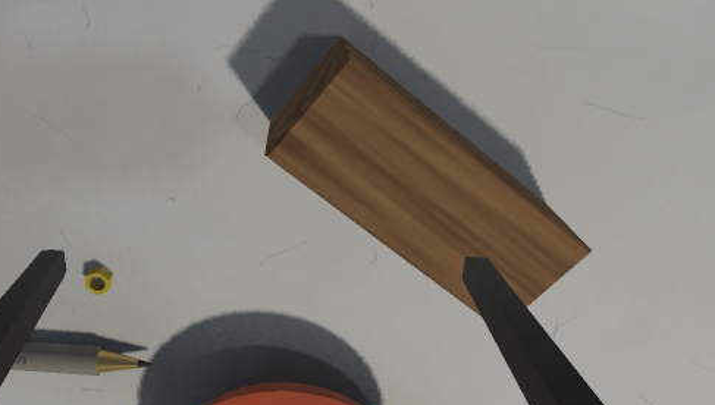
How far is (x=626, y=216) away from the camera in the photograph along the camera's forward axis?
9.11 inches

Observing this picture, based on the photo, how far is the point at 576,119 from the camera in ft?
0.70

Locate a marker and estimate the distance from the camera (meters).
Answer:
(28,358), 0.222 meters

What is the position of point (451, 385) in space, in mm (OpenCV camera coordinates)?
(39, 79, 260)

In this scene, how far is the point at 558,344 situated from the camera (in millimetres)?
255

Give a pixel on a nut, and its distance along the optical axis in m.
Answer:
(99,286), 0.220 m

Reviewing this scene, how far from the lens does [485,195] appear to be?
18.1 centimetres

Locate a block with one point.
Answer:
[416, 179]

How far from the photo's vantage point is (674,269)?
244 mm

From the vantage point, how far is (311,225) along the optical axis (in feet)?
0.72

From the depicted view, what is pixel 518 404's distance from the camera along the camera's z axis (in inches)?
10.55

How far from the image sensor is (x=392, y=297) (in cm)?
23.8

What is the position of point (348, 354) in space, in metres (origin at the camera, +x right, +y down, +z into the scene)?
(-0.006, 0.065, 0.249)
